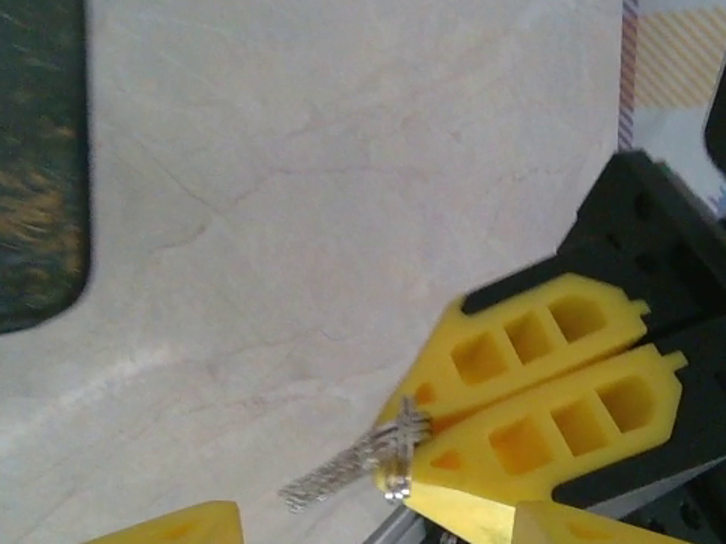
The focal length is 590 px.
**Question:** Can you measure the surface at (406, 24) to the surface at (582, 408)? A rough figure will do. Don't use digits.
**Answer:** two hundred fifty-seven millimetres

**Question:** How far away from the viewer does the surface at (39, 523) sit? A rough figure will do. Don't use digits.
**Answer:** two hundred seventeen millimetres

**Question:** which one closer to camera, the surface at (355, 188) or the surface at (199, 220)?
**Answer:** the surface at (199, 220)

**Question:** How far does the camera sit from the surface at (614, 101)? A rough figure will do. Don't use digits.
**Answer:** five hundred thirty-eight millimetres

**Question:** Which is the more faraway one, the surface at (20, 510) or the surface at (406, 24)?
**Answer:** the surface at (406, 24)

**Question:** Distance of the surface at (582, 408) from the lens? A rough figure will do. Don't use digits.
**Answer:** one hundred sixteen millimetres

